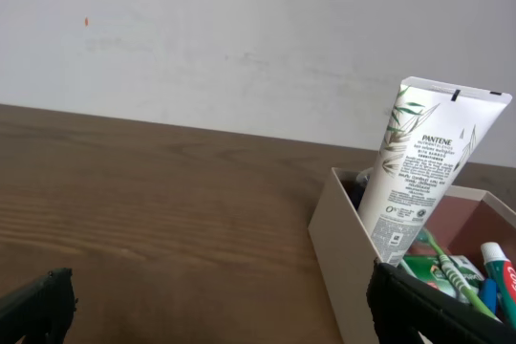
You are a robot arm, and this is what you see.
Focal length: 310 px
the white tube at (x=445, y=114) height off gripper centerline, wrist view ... Up: 0.4 inches.
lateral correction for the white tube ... Right.
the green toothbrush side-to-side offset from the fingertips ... Right: 9.4 inches.
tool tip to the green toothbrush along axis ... 6.3 inches.
